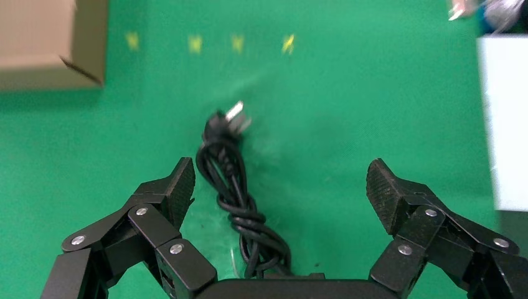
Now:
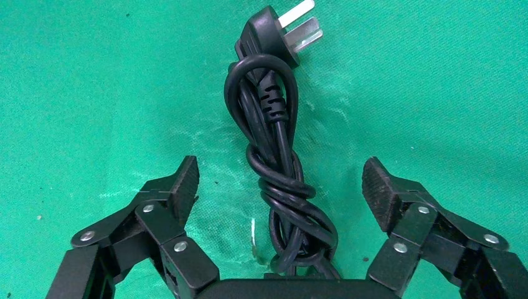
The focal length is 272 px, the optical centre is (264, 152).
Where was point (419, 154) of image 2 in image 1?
[332, 183]
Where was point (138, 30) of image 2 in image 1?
[144, 134]
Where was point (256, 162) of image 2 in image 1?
[222, 203]
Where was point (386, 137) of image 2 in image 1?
[309, 175]
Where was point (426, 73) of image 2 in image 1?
[324, 132]
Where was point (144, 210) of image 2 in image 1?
on the gripper
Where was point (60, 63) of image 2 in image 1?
[94, 161]
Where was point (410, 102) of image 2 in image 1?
[318, 151]
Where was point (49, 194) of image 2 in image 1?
hidden
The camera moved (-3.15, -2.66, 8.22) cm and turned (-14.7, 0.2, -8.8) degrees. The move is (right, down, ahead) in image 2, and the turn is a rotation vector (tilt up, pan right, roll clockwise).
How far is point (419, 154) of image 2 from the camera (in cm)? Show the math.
Same point in image 1: (332, 183)
Lens distortion: small
Without the rotation = (332, 183) rotated by (14.7, -0.2, 8.8) degrees = (331, 123)
Parallax in x = 331 - 419 = -88 px
Pixels from centre = 331 - 264 = 67 px
Depth = (focal length * move right - pixels from centre * move ahead) / parallax = (272 * (-3.15) - 67 * 8.22) / (-88) = (-856.8 - 550.74) / (-88) = -1407.54 / (-88) = 16.0 cm
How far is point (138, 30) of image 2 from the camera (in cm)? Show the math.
Same point in image 1: (144, 134)
Lens distortion: small
Without the rotation = (144, 134) rotated by (14.7, -0.2, 8.8) degrees = (145, 41)
Parallax in y = 41 - 30 = 11 px
Pixels from centre = 41 - 152 = -111 px
Depth = (focal length * move down - pixels from centre * move ahead) / parallax = (272 * (-2.66) - (-111) * 8.22) / 11 = (-723.52 - (-912.42)) / 11 = 188.9 / 11 = 17.2 cm
